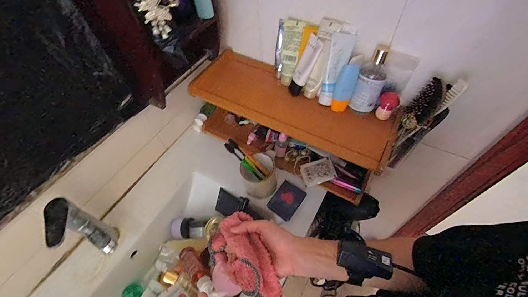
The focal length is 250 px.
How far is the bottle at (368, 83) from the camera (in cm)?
52.7
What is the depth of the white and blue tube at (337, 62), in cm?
53.9
